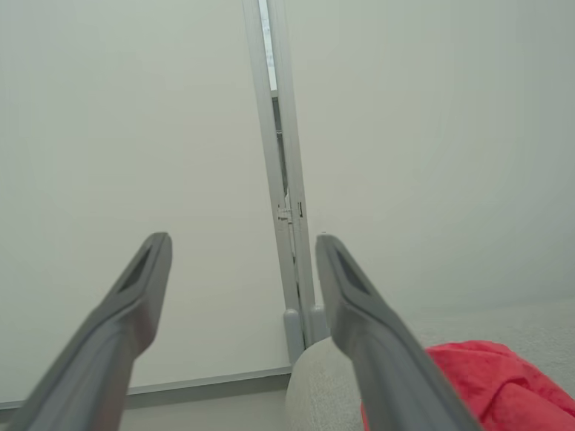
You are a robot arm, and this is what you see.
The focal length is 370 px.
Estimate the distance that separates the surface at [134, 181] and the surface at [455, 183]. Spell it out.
Twenty-nine inches.
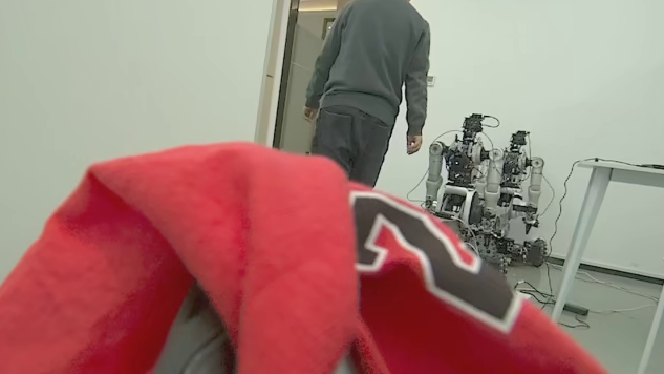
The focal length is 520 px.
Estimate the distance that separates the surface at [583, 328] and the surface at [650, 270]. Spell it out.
Fifty-eight inches.
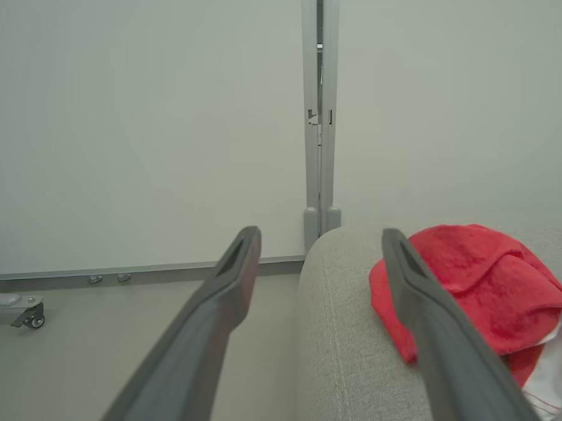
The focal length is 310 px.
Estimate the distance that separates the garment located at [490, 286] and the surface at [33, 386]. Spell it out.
Thirty-five inches.
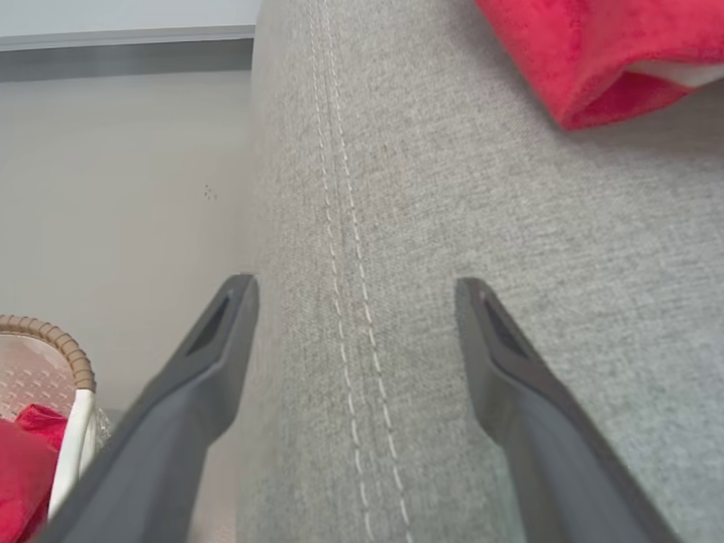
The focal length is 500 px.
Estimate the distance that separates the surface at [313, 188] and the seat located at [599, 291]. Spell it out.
Four inches.
